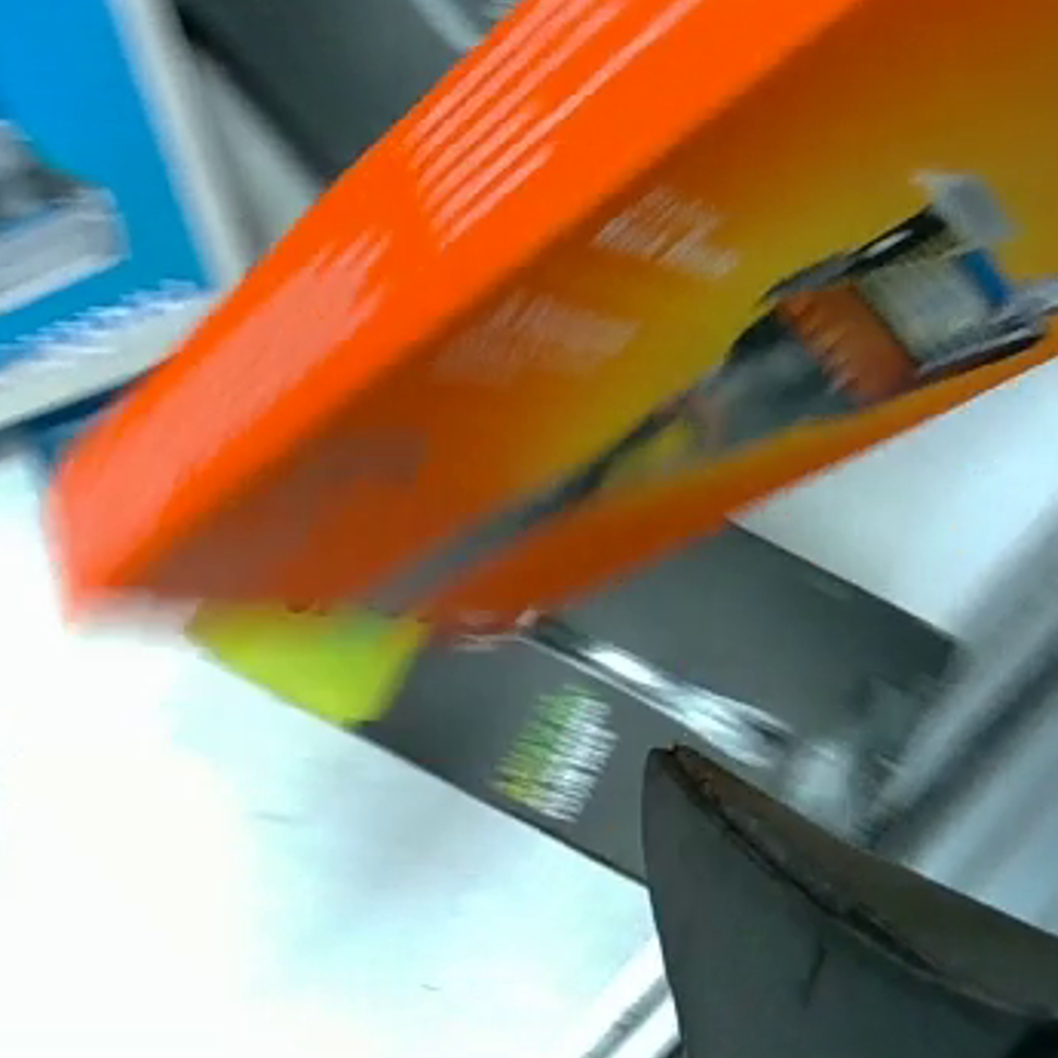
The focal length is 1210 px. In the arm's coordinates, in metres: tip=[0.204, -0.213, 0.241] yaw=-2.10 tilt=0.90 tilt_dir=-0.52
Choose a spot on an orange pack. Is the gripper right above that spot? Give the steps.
Orange pack: pixel (820, 151)
Where the gripper would land: (359, 697)
Offset right in the image ≈ 0.050 m
Offset up in the image ≈ 0.063 m
Image right, in the arm's axes = (cos(yaw), sin(yaw)) = (cos(-2.10), sin(-2.10)) = (-0.505, -0.863)
Image up, in the arm's axes = (-sin(yaw), cos(yaw)) = (0.863, -0.505)
Move = offset right × image right + offset up × image up = 0.050 × (-0.505, -0.863) + 0.063 × (0.863, -0.505) = (0.029, -0.075) m
Goal = tip + move = (0.204, -0.213) + (0.029, -0.075) = (0.233, -0.288) m
Length of the move = √(0.029² + (-0.075)²) = 0.080 m
Lined up (within 0.02 m)? 0.080 ≥ 0.02, so no
